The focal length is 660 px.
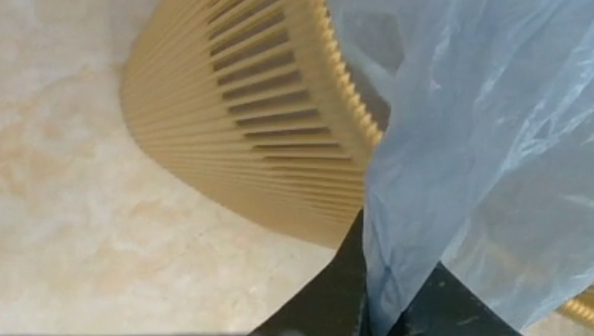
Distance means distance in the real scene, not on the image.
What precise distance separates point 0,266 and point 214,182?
132mm

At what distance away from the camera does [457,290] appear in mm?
92

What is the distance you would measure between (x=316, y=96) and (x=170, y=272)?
29.9cm

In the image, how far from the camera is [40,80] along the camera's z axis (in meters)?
0.42

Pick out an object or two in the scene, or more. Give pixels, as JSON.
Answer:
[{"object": "film", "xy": [526, 69]}]

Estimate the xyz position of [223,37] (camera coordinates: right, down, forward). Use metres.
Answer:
(-0.025, -0.046, 0.238)

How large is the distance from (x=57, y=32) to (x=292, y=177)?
235mm

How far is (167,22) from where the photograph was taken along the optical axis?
0.34 metres

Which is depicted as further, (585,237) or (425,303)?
(585,237)

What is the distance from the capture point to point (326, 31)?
167 millimetres

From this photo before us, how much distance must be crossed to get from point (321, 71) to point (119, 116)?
29.4 centimetres

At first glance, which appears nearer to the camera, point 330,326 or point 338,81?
point 330,326

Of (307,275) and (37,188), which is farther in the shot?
(307,275)

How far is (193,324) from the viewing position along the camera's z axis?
1.503 ft

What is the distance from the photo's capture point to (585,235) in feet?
0.55

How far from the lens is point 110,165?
0.44 metres

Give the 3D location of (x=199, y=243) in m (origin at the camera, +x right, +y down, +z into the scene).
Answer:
(-0.064, 0.050, 0.461)

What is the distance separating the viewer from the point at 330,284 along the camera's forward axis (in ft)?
0.32
